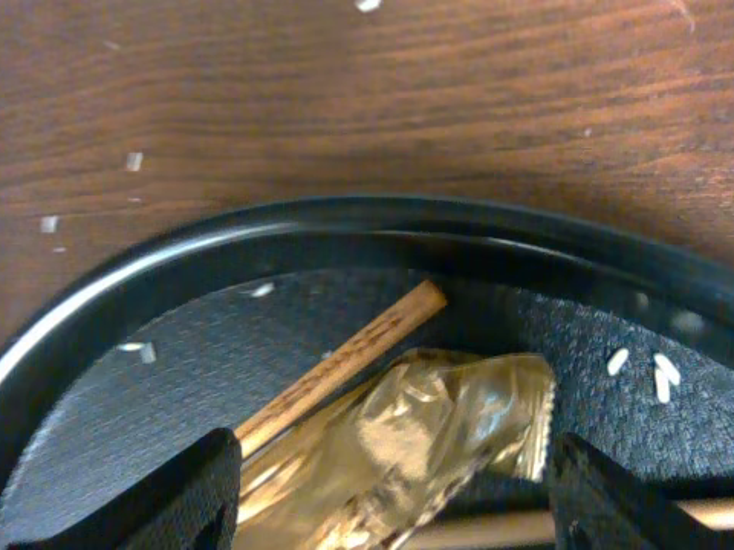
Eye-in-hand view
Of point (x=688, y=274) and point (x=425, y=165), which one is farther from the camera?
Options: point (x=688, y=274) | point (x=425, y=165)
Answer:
point (x=425, y=165)
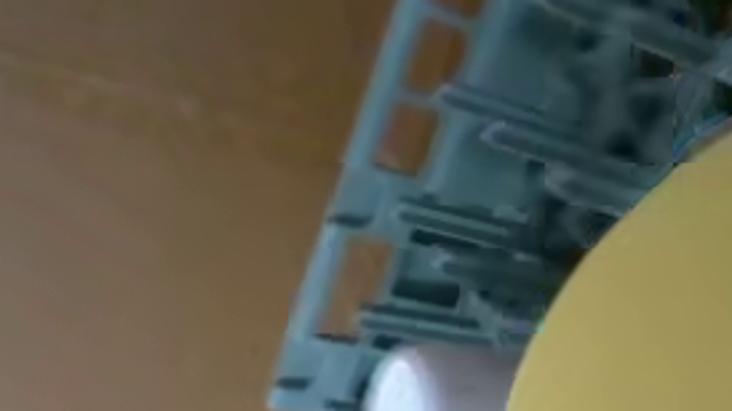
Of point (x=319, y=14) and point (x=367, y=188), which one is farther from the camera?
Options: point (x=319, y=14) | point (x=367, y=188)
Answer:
point (x=319, y=14)
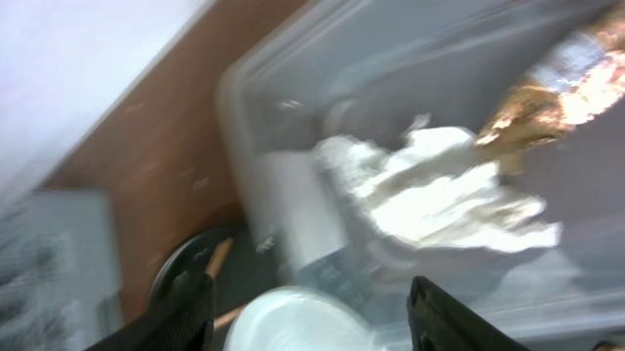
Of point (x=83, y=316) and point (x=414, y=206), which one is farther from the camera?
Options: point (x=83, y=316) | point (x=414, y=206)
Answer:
point (x=83, y=316)
